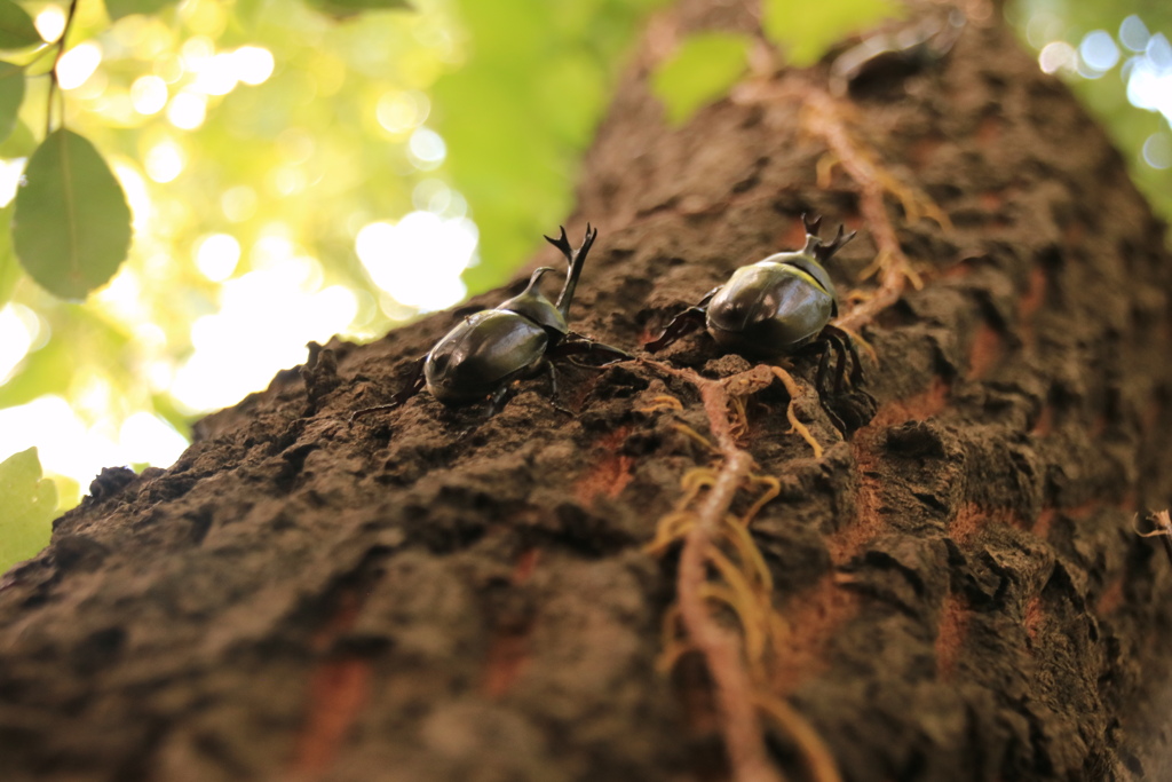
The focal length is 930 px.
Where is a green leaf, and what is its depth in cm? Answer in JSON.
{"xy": [70, 216], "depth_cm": 24.6}
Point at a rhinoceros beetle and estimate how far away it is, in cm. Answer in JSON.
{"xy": [505, 344], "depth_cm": 23.0}
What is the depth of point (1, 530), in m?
0.213
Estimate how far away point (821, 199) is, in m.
0.323
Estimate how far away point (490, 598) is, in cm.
16.6
